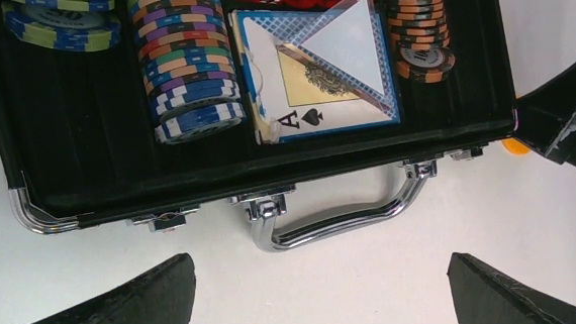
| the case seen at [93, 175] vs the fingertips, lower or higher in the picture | higher |
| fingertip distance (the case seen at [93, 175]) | 111 mm |
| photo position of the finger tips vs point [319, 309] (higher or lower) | higher |
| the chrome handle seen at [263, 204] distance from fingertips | 71 mm |
